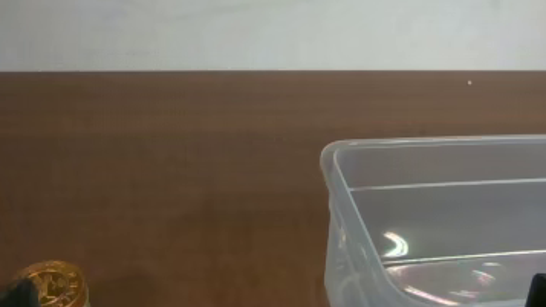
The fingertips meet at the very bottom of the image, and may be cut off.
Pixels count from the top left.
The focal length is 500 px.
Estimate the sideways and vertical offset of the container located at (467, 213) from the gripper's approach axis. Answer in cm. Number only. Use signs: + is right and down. (+12.1, +12.6)
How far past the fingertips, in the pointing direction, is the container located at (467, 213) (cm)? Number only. 20.3
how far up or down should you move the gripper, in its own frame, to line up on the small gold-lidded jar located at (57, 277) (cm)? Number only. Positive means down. +10.5
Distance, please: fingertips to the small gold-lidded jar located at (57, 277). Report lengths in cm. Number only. 19.7
